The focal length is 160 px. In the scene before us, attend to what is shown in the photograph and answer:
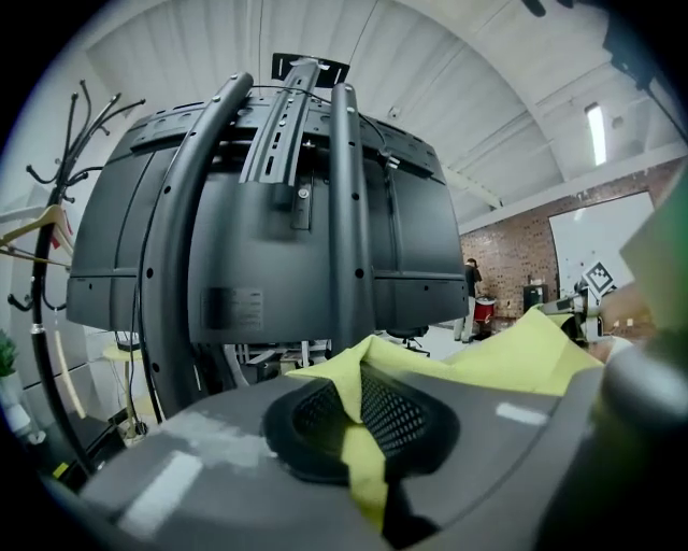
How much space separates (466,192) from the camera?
2.177 metres

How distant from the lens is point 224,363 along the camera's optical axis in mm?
729

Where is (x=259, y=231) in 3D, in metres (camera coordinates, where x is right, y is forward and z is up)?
(-0.133, 0.227, 0.072)

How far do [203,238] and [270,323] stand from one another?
0.548 feet

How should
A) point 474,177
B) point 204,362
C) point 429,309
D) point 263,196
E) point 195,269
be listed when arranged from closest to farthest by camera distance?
point 195,269 → point 263,196 → point 429,309 → point 204,362 → point 474,177

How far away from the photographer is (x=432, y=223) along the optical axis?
0.398 meters

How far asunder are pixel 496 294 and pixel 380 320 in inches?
143.81

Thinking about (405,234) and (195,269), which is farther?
(405,234)

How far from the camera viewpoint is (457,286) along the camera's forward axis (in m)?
0.369

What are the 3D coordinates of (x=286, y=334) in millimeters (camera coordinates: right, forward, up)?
(-87, 223, -81)

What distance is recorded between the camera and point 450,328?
340.8 centimetres

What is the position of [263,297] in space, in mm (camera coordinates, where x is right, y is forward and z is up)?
(-119, 219, -27)

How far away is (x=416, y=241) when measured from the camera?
36.7 centimetres

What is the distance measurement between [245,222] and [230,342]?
18.2cm

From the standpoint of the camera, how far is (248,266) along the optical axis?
21.7 cm

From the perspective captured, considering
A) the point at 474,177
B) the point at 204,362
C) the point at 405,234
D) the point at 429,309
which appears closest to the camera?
the point at 429,309

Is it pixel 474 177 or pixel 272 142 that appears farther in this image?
pixel 474 177

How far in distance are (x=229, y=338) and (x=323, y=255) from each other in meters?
0.188

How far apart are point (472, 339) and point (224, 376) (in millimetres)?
3616

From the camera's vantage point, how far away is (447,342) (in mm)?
2647

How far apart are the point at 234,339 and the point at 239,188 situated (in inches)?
9.39

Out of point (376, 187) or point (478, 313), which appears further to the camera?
point (478, 313)

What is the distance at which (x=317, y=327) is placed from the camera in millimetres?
239
